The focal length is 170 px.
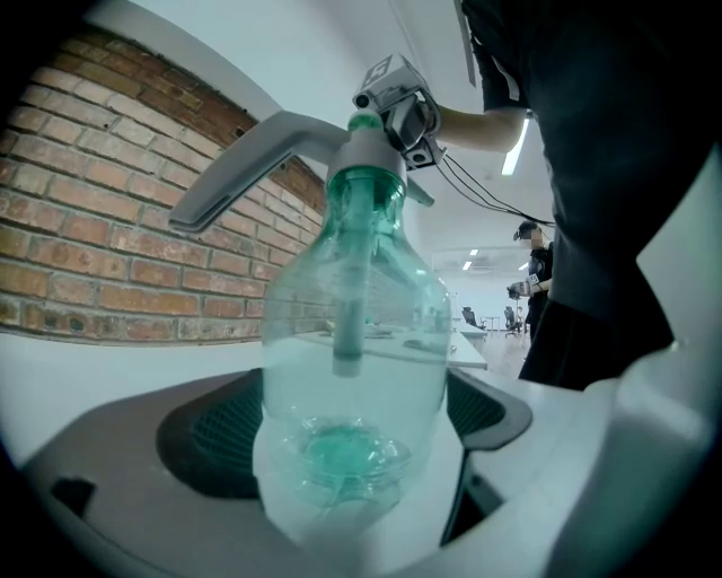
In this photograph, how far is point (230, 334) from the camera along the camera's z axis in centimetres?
38.8

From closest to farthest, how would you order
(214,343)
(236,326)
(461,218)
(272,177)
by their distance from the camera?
(214,343) → (236,326) → (272,177) → (461,218)

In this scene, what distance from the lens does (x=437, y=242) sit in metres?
3.38

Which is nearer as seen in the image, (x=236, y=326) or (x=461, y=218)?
(x=236, y=326)

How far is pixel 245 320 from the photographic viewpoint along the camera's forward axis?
1.412 feet

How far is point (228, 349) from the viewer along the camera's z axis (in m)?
0.34

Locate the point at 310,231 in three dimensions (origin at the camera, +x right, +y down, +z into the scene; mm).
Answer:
(-204, -246, 683)

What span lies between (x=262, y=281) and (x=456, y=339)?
2.580ft

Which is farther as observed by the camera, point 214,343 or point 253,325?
point 253,325

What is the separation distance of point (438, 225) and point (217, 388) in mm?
3838

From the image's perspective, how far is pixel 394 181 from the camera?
103 millimetres

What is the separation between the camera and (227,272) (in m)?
0.39

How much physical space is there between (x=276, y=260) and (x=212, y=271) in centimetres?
21.4

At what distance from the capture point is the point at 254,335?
17.80 inches

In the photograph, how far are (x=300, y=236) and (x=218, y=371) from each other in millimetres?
539

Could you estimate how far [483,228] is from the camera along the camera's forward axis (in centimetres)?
287.2

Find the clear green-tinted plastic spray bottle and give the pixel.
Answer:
(354, 371)

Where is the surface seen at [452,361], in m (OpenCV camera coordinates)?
(0.222, 0.170, 0.358)
